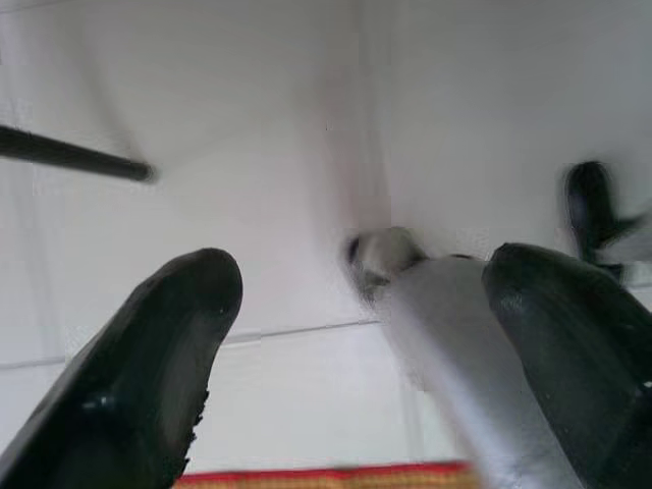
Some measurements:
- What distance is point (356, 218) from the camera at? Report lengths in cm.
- around 64.9 centimeters
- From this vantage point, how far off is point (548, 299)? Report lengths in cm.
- around 7.5 centimeters
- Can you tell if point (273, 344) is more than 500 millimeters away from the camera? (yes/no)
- yes
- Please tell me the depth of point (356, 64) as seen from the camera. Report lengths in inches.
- around 25.5 inches
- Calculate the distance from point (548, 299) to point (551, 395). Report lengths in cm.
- around 1.8 centimeters
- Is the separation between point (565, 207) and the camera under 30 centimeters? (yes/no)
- no
